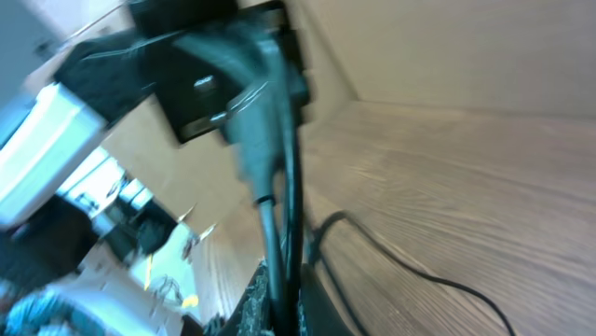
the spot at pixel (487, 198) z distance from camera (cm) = 51.2
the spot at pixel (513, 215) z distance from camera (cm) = 46.4
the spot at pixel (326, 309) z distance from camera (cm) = 6.4
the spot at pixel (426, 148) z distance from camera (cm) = 69.7
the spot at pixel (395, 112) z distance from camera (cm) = 89.6
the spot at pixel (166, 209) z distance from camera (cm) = 99.8
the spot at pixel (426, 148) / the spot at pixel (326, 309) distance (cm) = 70.3
